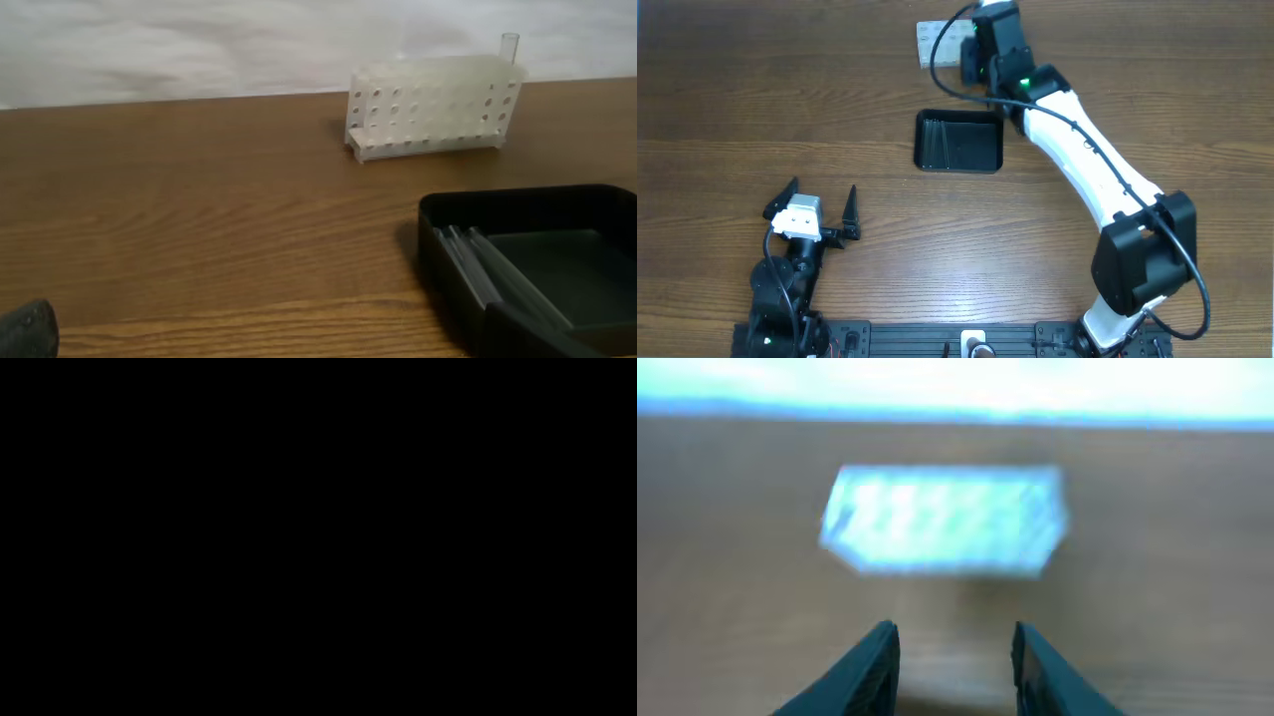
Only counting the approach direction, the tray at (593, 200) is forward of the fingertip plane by 258 millimeters.
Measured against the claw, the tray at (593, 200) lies right.
